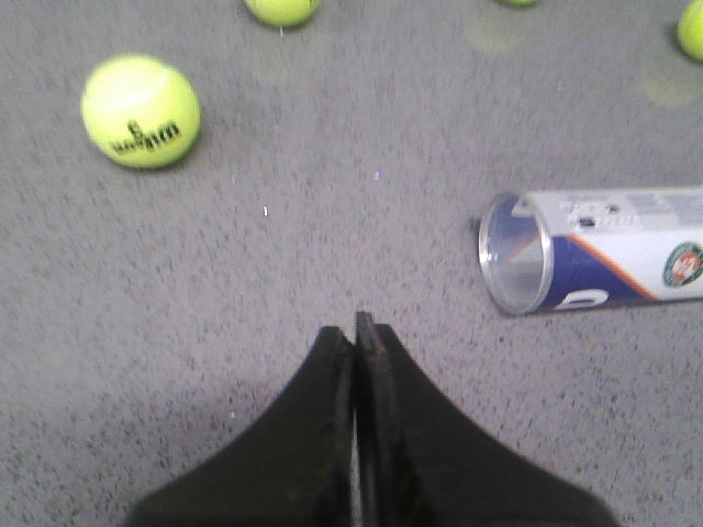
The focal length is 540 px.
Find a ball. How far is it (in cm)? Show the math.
Pixel: (140, 107)
Edges: (141, 55), (141, 167)
Size in the image = 167 - 55 = 112 px
Physical size ≈ 6.6 cm
Distance from the camera = focal length × physical size / size in the image = 540 × 6.6 / 112 = 31.8 cm
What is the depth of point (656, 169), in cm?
44.4
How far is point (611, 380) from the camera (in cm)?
33.4
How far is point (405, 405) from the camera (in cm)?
8.4
